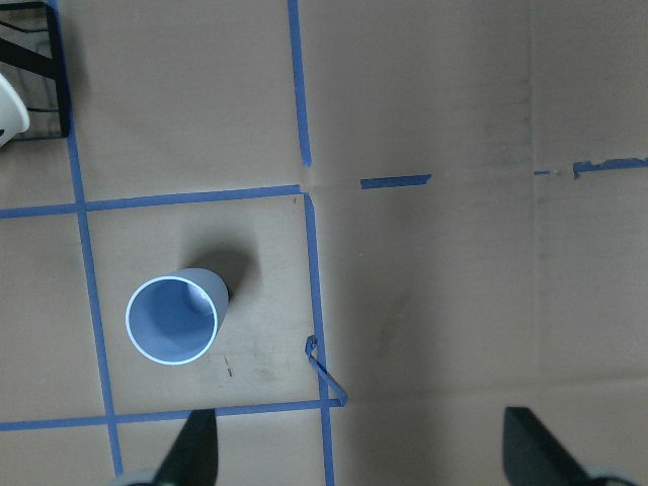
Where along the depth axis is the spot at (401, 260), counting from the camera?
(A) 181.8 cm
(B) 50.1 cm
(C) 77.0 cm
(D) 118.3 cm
(B)
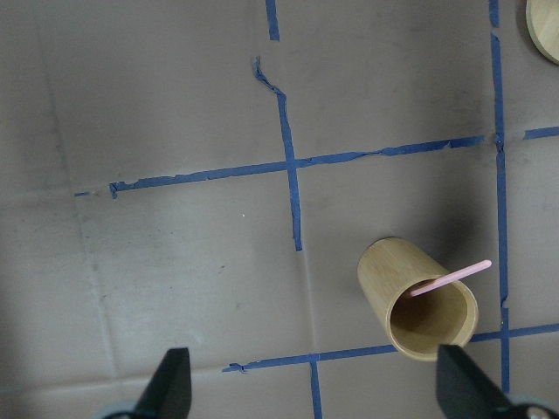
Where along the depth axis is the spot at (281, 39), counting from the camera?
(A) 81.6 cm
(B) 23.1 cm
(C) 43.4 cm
(C)
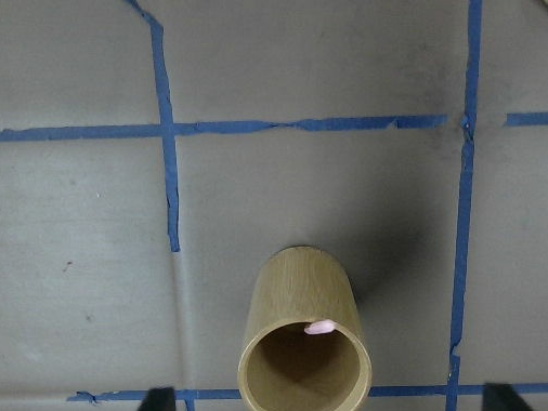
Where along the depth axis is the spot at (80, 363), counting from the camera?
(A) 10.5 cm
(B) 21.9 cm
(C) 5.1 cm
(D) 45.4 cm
(D)
